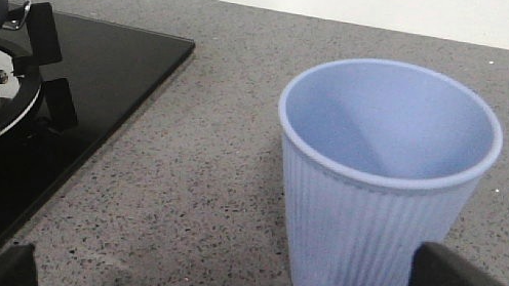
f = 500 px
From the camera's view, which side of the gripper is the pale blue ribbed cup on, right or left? Right
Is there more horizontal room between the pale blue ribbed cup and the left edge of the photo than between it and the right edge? Yes
